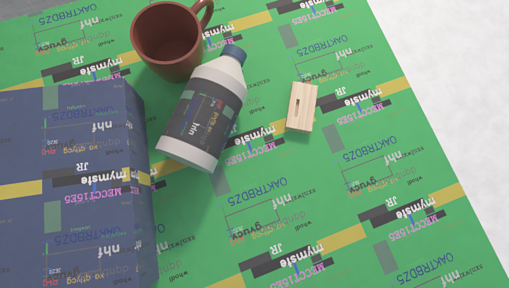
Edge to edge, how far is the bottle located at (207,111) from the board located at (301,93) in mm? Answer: ~56 mm
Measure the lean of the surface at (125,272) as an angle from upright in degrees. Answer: ~90 deg
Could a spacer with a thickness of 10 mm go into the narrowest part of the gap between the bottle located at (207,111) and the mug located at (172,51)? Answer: No
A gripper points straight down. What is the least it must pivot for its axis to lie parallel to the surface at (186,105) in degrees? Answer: ~60 deg
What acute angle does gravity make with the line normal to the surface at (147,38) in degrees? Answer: ~84 deg
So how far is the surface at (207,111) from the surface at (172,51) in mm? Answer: ~133 mm
